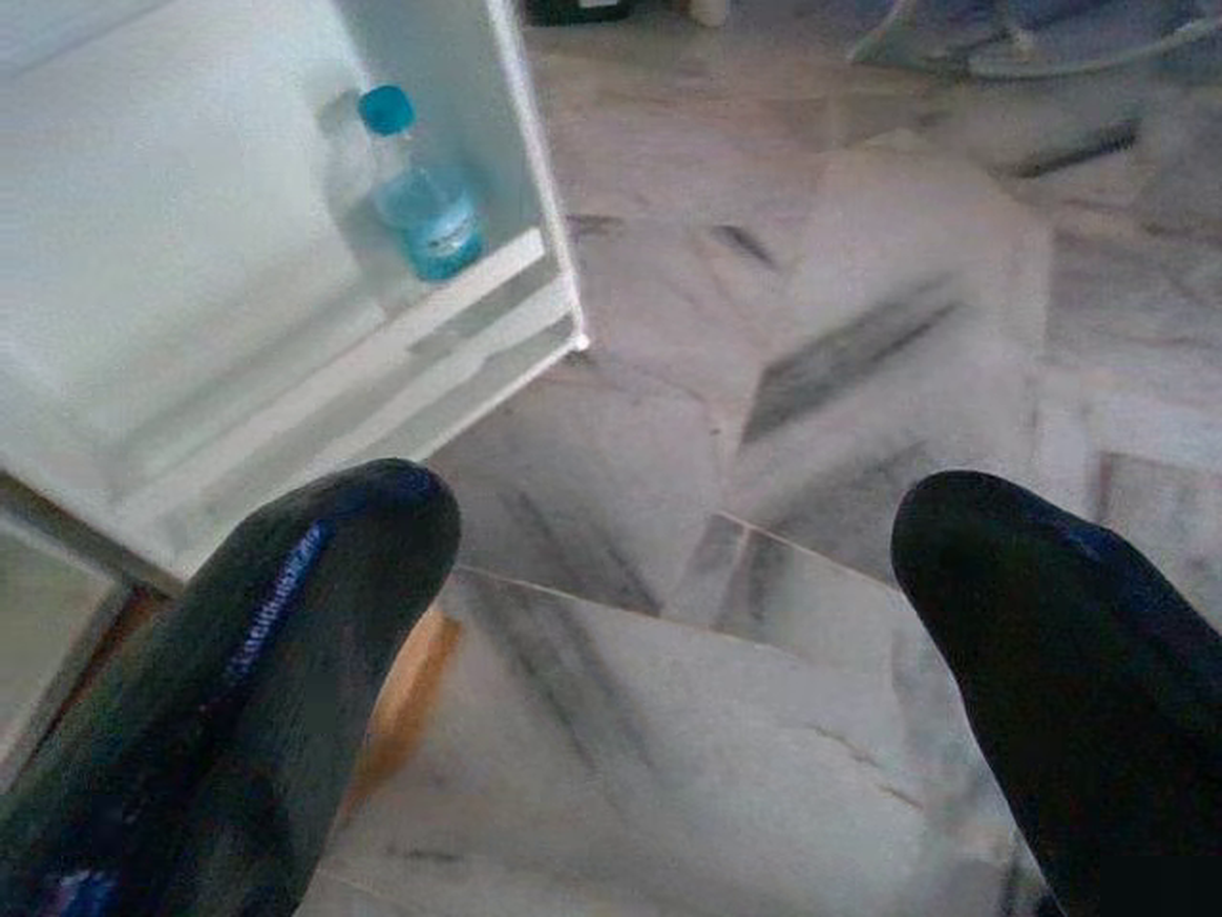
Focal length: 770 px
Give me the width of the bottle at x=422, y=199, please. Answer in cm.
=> Approx. 5.7 cm
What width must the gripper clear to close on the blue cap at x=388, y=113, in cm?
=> Approx. 3.1 cm
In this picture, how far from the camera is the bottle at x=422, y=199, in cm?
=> Approx. 52.3 cm
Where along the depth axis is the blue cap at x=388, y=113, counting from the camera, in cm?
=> Approx. 48.0 cm
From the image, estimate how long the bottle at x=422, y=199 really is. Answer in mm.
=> Approx. 123 mm
